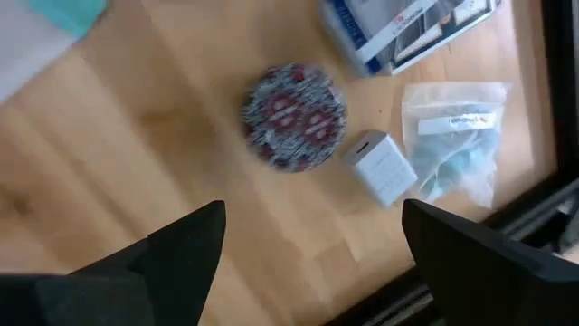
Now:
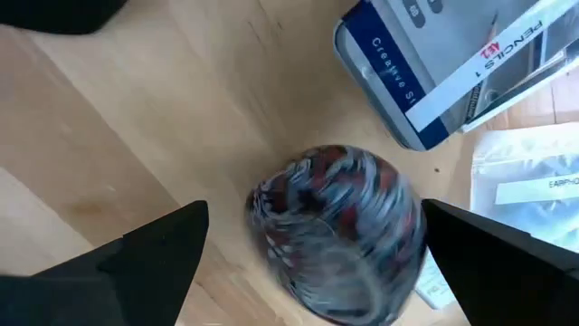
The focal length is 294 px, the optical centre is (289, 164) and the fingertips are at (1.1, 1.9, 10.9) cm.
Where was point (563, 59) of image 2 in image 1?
[440, 35]
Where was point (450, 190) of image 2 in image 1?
[389, 125]
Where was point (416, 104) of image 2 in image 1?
[362, 47]
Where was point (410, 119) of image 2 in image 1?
[359, 55]
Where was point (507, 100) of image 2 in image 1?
[414, 56]
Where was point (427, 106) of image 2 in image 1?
[368, 48]
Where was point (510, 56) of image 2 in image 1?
[409, 25]
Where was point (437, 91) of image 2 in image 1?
[373, 40]
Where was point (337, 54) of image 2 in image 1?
[318, 16]
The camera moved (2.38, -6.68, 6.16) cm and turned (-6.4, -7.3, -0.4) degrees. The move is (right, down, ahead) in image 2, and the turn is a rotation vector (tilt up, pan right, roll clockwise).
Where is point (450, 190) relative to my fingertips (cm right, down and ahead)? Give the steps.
Same point in image 1: (389, 125)
Lens distortion: small
With the camera's turn undone = (389, 125) rotated by (6.4, 7.3, 0.4) degrees = (436, 89)
Disparity in y = 89 - 190 = -101 px
Pixels from centre = 89 - 164 = -75 px
Depth = (focal length * move down - pixels from centre * move ahead) / disparity = (294 * (-6.68) - (-75) * 6.16) / (-101) = (-1963.92 - (-462)) / (-101) = -1501.92 / (-101) = 14.9 cm
Right of the camera = (x - centre x) * depth / focal length = (450 - 289) * 14.9 / 294 = 8.2 cm
Down from the camera = (y - centre y) * depth / focal length = (190 - 164) * 14.9 / 294 = 1.3 cm
Offset = (right, down, depth) - fingertips = (8.2, 1.3, 14.9) - (1.1, 1.9, 10.9) = (7.1, -0.6, 4.0) cm
Is that point where the fingertips would close? no
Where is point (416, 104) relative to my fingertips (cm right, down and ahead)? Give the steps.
Same point in image 1: (362, 47)
Lens distortion: small
With the camera's turn undone = (362, 47) rotated by (6.4, 7.3, 0.4) degrees = (410, 2)
Disparity in y = 2 - 104 = -102 px
Pixels from centre = 2 - 164 = -162 px
Depth = (focal length * move down - pixels from centre * move ahead) / disparity = (294 * (-6.68) - (-162) * 6.16) / (-102) = (-1963.92 - (-997.92)) / (-102) = -966 / (-102) = 9.5 cm
Right of the camera = (x - centre x) * depth / focal length = (416 - 289) * 9.5 / 294 = 4.1 cm
Down from the camera = (y - centre y) * depth / focal length = (104 - 164) * 9.5 / 294 = -1.9 cm
Offset = (right, down, depth) - fingertips = (4.1, -1.9, 9.5) - (1.1, 1.9, 10.9) = (3.0, -3.8, -1.4) cm
Is that point where the fingertips would close? no
